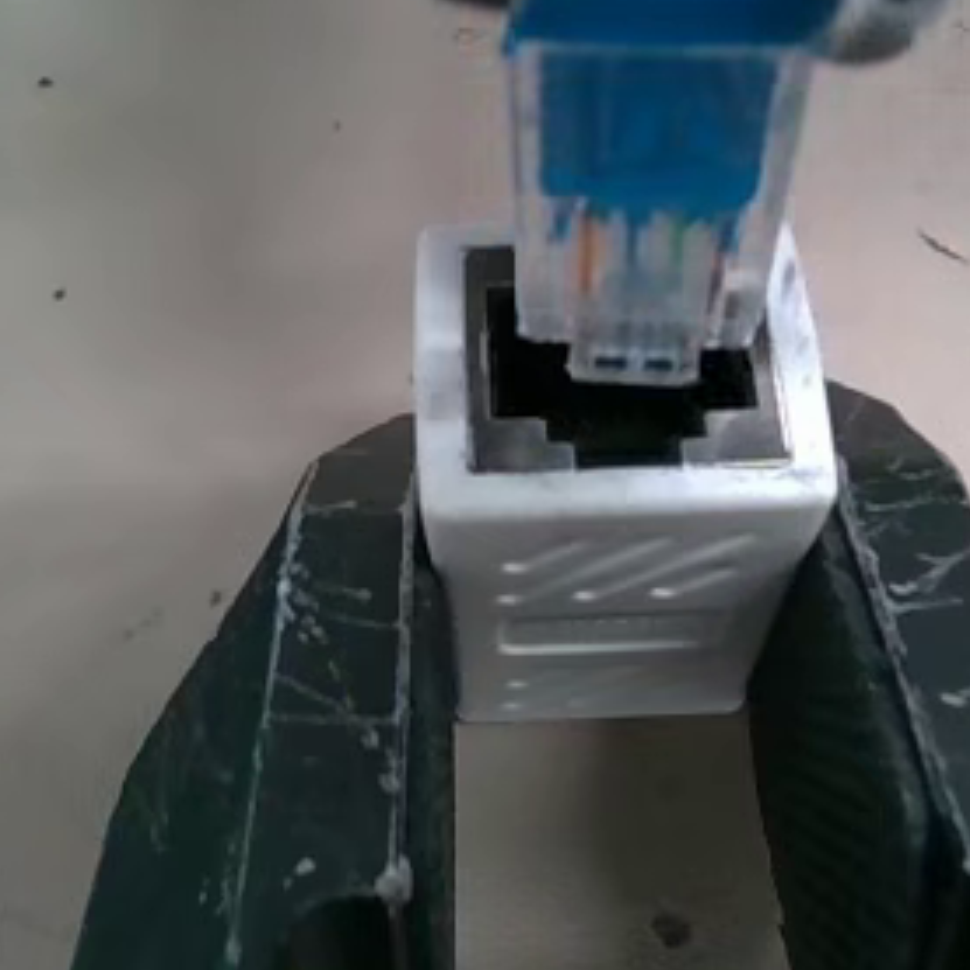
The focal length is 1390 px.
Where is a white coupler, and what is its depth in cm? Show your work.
Position in the image: (618, 537)
Endpoints: (414, 474), (835, 474)
Apparent span = 835 - 414 = 421 px
Actual span ≈ 2.2 cm
Distance = focal length * actual span / apparent span = 1390 * 2.2 / 421 = 7.3 cm
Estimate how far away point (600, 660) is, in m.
0.082
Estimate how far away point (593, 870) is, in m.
0.086
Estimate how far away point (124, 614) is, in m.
0.097
